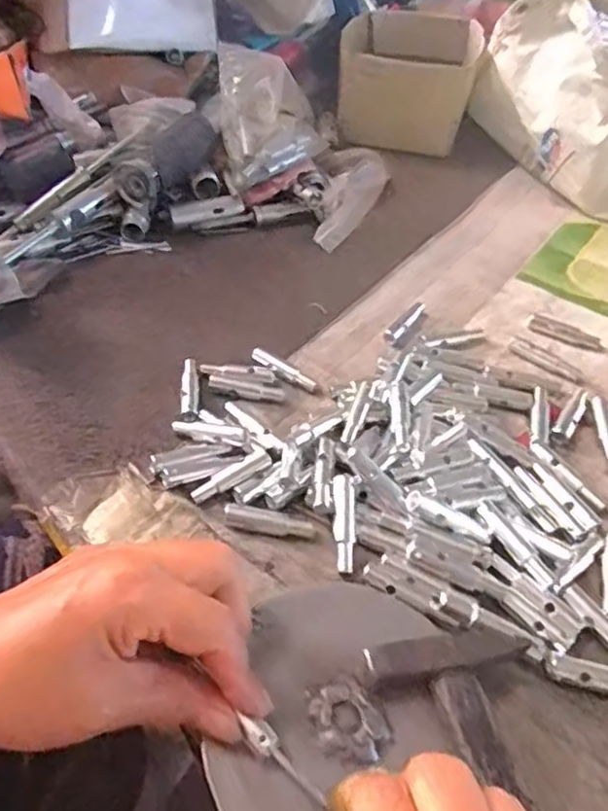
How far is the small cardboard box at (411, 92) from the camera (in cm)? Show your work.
Endpoints: (339, 50), (484, 50)
True size: about 16.3 cm
Size in pixels = 484 - 339 = 145 px
Focal length: about 660 px
Distance = focal length * true size / size in pixels = 660 * 16.3 / 145 = 74.2 cm
